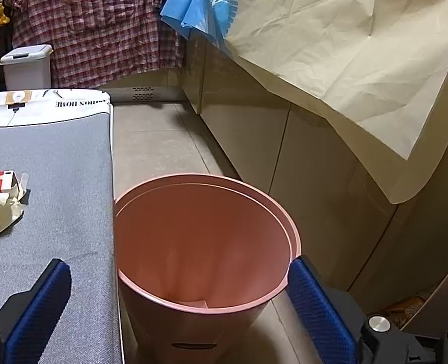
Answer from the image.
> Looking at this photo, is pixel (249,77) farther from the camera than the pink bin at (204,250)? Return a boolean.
true
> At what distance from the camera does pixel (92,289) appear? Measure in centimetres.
22 cm
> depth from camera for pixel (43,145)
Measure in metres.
0.42 m
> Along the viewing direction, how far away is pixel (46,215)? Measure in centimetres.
29 cm
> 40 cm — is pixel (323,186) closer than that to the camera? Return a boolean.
false
